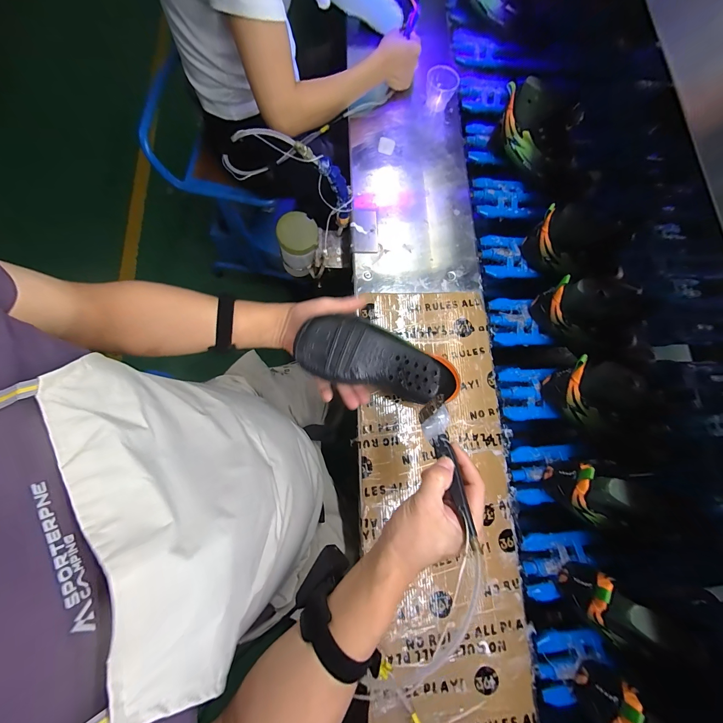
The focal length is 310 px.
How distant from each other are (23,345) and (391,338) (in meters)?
0.377

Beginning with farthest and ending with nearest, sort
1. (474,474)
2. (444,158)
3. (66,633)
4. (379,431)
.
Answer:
(444,158) > (379,431) > (474,474) > (66,633)

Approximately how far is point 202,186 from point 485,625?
1.149 metres

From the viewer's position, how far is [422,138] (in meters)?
0.669

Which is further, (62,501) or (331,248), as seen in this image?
(331,248)

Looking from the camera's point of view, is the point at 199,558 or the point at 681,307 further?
the point at 681,307

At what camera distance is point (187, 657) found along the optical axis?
0.182m

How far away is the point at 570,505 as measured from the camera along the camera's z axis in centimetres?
51.1

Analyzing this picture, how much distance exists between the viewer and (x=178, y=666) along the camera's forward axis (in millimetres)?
177

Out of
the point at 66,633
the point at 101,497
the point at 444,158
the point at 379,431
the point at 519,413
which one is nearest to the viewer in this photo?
the point at 66,633

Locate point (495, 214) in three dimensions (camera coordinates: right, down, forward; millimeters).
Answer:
(290, -319, 673)

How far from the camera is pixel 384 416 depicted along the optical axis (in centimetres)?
50.8

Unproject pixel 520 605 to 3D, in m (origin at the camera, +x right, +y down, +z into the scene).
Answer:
(0.239, 0.368, 0.468)

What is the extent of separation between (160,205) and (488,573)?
1.833 metres

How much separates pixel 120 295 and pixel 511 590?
2.184 ft

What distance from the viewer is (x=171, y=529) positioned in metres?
0.195

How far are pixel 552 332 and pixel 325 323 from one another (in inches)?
17.73

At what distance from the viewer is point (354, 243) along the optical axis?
57.5cm

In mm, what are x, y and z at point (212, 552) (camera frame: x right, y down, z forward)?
(-99, 127, 206)

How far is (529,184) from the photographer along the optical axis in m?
0.685

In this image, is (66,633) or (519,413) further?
(519,413)

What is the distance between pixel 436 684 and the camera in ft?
1.449

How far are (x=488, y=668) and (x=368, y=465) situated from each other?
336 millimetres
